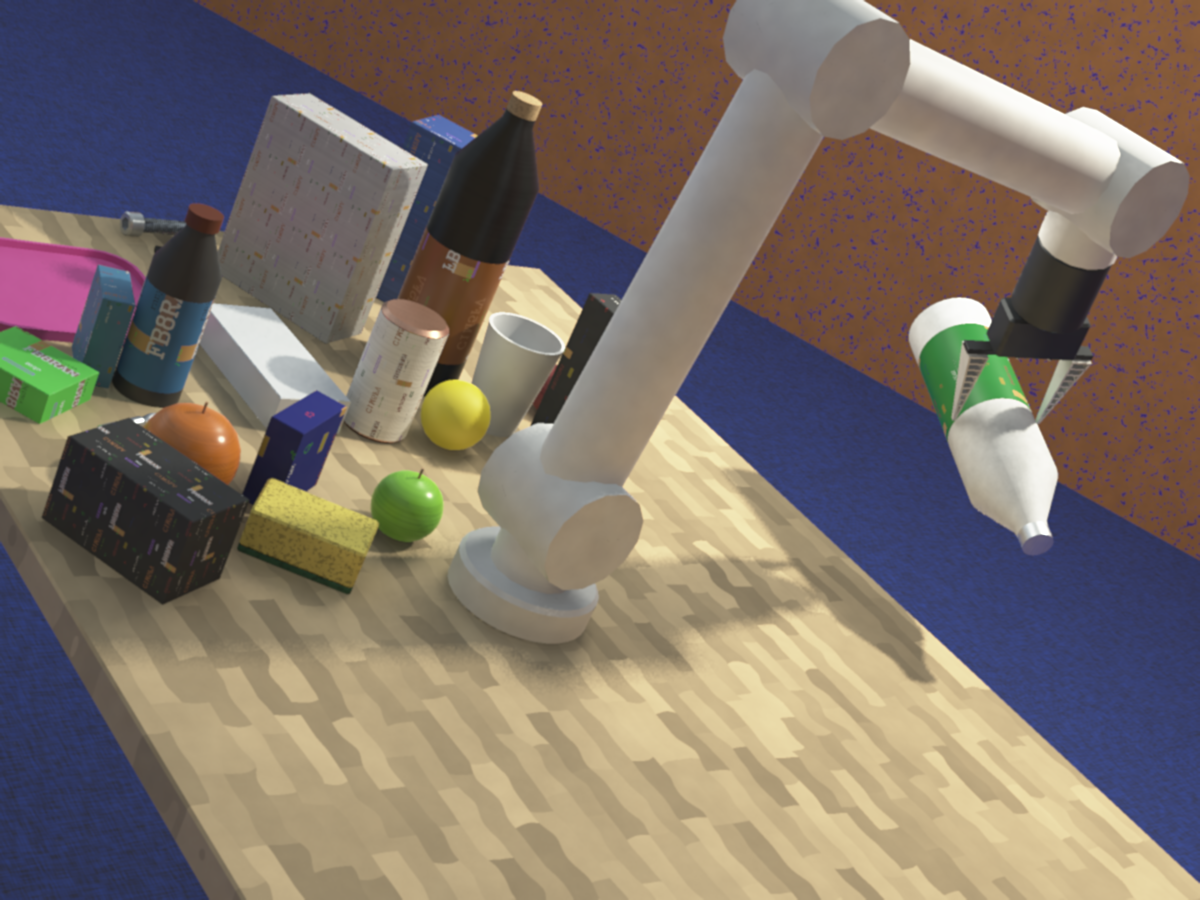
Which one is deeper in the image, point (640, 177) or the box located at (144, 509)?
point (640, 177)

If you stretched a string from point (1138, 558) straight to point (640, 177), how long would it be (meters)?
roughly 1.66 metres

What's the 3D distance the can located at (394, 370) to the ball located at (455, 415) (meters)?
roughly 0.08 metres

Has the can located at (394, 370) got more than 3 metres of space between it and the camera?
no

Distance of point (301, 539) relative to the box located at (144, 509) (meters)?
roughly 0.15 metres

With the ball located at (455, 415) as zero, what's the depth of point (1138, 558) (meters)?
roughly 2.77 metres

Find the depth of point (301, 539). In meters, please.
roughly 1.40 metres

